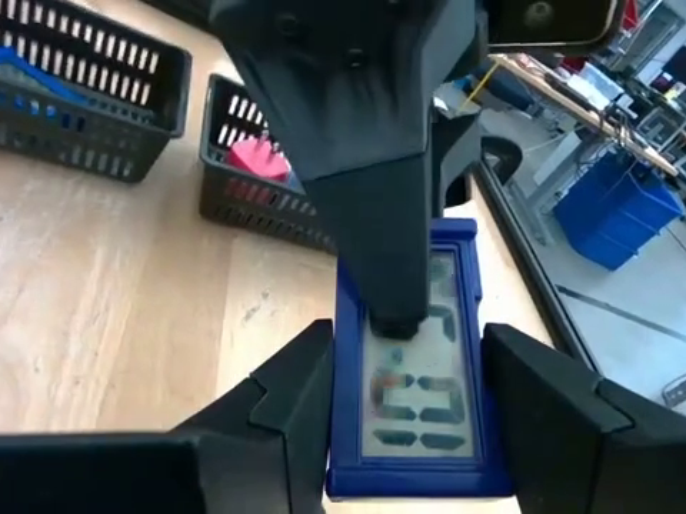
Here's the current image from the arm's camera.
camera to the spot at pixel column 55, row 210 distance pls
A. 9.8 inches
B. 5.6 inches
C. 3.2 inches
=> A
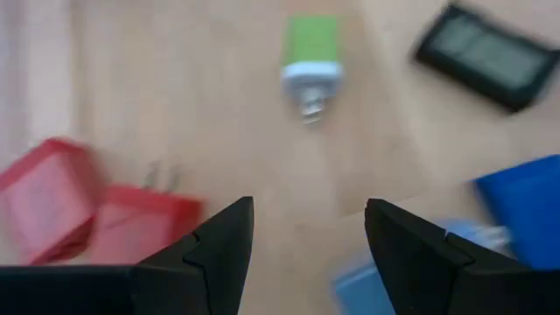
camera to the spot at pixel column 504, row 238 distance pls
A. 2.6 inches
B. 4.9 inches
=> B
